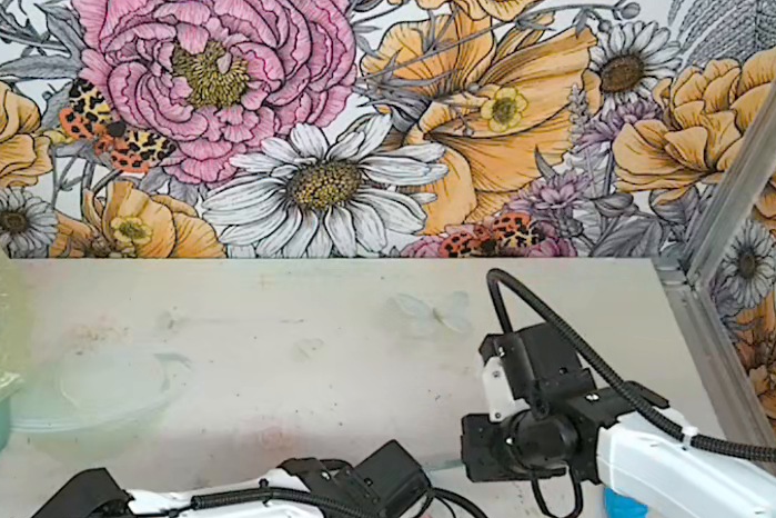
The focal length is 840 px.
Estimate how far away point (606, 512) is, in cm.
97.9
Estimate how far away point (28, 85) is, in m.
1.040
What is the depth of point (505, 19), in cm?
99.0
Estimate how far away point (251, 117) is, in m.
1.078
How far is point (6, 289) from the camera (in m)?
0.847
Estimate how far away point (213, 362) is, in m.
1.120
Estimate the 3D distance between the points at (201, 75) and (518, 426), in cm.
56.9
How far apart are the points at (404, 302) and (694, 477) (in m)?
0.650
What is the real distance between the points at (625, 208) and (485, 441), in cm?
56.2
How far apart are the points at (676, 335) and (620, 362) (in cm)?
61.2
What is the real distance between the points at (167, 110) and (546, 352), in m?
0.583
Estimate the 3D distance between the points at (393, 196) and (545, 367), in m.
0.508
